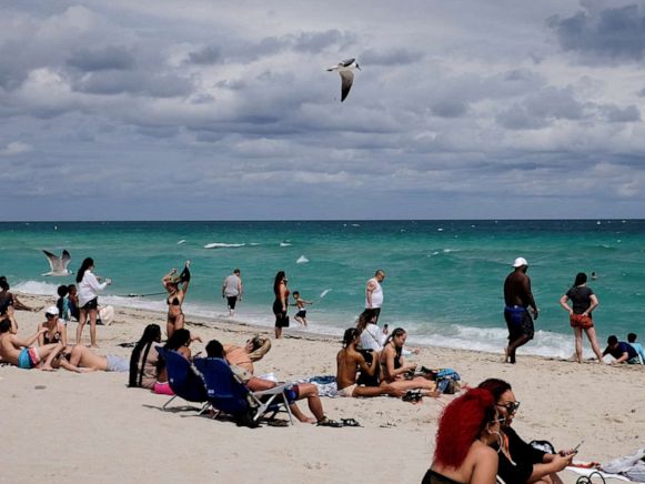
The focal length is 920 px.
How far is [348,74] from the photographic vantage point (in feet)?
40.6

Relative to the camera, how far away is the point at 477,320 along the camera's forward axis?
23.9 metres

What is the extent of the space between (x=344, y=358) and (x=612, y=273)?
3065 cm

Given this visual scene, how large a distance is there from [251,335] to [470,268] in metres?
25.1

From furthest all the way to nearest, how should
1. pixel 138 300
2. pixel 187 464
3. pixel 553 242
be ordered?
pixel 553 242
pixel 138 300
pixel 187 464

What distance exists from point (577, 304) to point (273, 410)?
282 inches

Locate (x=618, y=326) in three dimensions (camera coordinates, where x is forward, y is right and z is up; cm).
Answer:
(2228, 731, -209)

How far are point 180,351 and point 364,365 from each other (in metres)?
2.15

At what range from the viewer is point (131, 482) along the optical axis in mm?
6191

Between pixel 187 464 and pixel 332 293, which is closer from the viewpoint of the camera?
pixel 187 464

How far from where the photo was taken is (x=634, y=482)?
6.88 m

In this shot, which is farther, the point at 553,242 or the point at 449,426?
the point at 553,242

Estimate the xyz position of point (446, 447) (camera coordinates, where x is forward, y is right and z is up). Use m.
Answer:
(4.64, 0.64, -1.05)

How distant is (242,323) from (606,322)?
9.22m

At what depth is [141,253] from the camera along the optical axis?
62.5 meters

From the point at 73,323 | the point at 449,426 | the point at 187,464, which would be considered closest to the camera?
the point at 449,426

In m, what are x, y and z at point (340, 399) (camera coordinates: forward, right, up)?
(10.53, 0.21, -1.82)

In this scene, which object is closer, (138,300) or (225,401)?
(225,401)

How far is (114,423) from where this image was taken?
8.32m

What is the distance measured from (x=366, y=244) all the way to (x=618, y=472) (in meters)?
62.8

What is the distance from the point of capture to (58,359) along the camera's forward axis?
38.1ft

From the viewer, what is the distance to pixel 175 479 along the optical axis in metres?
6.37

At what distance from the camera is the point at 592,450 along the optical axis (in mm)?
8068
